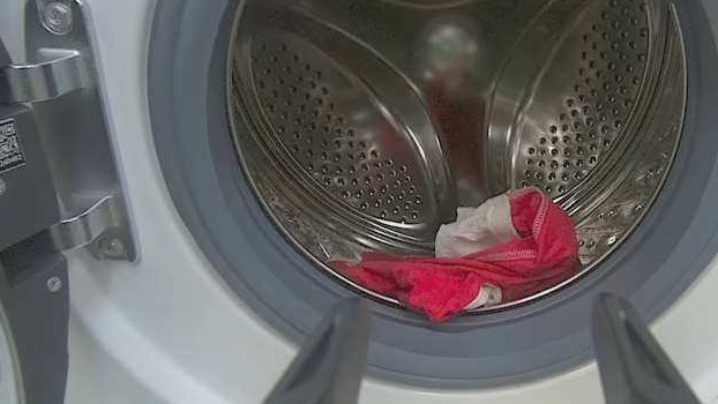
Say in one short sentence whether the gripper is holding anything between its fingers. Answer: No, the gripper's fingers are empty.
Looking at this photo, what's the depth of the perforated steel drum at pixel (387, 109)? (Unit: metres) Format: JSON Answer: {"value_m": 0.696}
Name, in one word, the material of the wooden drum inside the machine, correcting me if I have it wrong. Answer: Metal
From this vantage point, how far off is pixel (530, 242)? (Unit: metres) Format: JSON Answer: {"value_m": 0.451}
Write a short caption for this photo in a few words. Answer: Red and white cloth in a washing machine
